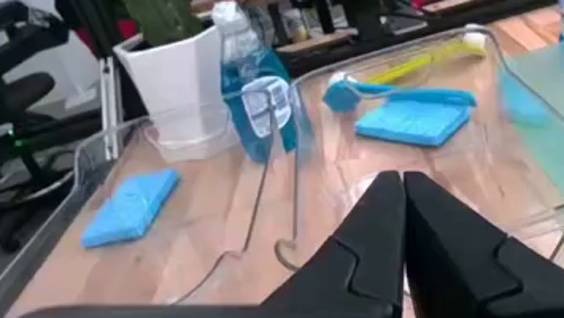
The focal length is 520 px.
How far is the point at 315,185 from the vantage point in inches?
19.09

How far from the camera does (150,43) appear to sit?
60.5 cm

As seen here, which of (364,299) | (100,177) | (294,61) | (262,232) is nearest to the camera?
(364,299)

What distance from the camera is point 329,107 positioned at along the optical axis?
625 millimetres

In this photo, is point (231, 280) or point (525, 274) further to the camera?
point (231, 280)

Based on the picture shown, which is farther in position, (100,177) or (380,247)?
(100,177)

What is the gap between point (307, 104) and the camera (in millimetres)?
670

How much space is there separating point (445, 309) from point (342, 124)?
507 mm

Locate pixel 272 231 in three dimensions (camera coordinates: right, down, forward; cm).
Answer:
(-0.6, 5.9, 44.4)

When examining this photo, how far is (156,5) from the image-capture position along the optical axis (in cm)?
57.6

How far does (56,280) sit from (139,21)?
0.897 ft

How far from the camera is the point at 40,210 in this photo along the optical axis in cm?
280.6

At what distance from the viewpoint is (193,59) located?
56.8 cm

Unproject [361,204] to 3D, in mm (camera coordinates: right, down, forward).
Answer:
(14, 8, 88)

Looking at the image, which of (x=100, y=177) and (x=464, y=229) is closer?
(x=464, y=229)

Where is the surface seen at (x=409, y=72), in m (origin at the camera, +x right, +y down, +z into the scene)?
(0.158, -0.107, 0.621)

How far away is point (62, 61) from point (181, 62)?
345.7 centimetres

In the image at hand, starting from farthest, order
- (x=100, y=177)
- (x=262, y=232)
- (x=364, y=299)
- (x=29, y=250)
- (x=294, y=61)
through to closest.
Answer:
(x=294, y=61) → (x=100, y=177) → (x=29, y=250) → (x=262, y=232) → (x=364, y=299)

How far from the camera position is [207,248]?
45.7 centimetres

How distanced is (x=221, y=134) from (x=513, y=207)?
361 mm

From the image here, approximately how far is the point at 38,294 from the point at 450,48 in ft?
1.66

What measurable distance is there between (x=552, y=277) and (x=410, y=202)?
0.03 metres

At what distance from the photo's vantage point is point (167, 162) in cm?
65.0
